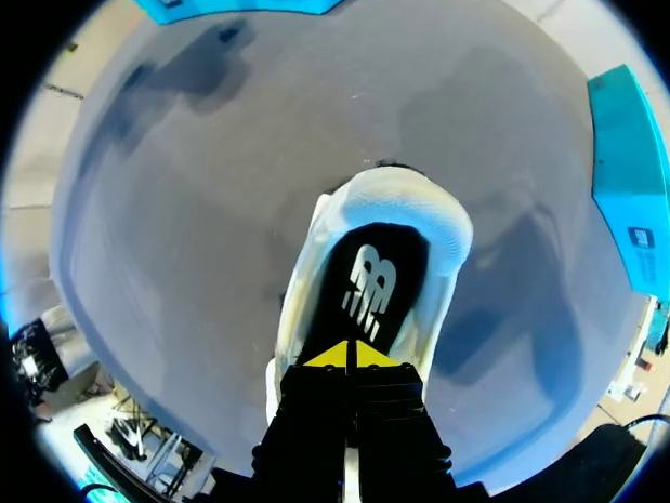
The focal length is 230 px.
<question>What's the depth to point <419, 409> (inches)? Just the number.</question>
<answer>2.2</answer>
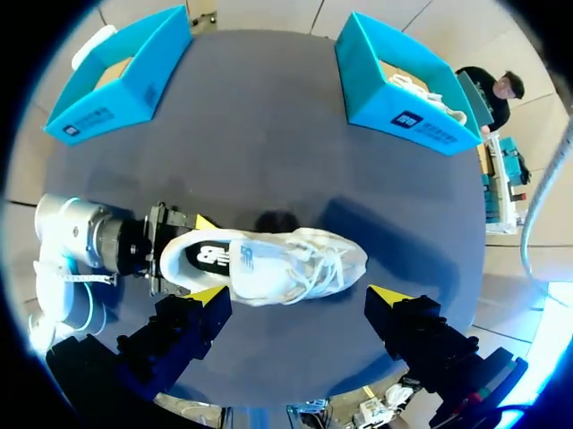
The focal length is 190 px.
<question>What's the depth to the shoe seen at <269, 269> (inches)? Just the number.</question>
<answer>7.6</answer>
